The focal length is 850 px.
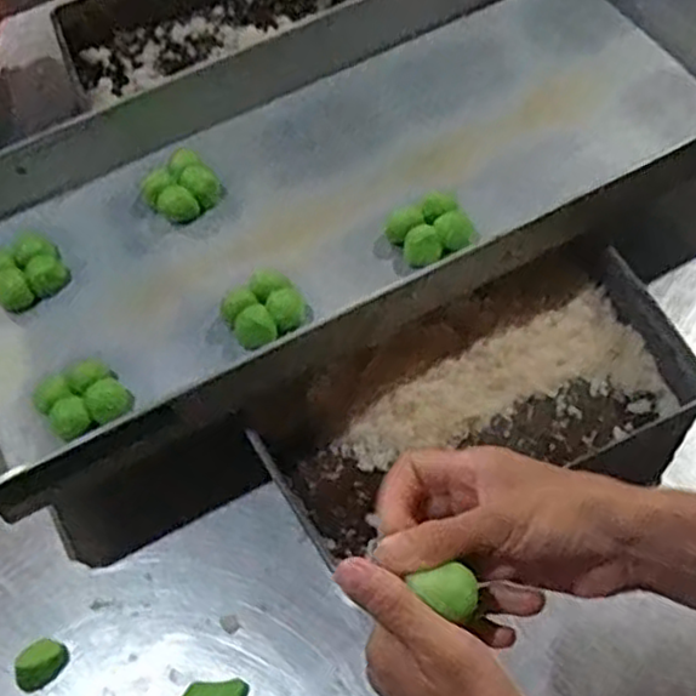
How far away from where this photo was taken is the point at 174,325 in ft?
2.573

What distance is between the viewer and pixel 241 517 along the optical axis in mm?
737

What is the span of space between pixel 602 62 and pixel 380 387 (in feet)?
1.370

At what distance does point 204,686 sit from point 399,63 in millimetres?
641

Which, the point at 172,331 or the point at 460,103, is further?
the point at 460,103

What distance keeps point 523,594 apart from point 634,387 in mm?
366

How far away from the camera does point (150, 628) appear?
26.96 inches

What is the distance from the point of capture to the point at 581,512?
0.403m

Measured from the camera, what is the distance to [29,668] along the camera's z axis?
665 mm

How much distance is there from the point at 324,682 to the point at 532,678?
16.2cm

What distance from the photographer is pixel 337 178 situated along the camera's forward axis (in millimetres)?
848

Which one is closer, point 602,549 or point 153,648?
point 602,549

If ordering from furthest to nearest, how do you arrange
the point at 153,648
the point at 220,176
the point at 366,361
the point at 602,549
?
the point at 220,176 > the point at 366,361 > the point at 153,648 > the point at 602,549

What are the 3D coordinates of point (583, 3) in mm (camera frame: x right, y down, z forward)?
(249, -359, 932)

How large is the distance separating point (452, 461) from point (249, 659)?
31.1cm

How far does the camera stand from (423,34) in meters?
0.935

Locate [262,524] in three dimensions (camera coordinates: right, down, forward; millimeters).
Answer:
(-74, 153, 730)

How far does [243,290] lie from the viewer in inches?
29.45

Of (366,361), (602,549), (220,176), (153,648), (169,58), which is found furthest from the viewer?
(169,58)

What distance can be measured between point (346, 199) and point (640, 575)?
51.9cm

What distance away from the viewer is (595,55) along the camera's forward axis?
2.941ft

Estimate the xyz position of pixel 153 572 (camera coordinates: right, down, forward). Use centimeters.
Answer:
(-16.5, 19.1, 71.4)

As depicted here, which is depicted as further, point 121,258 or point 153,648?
point 121,258
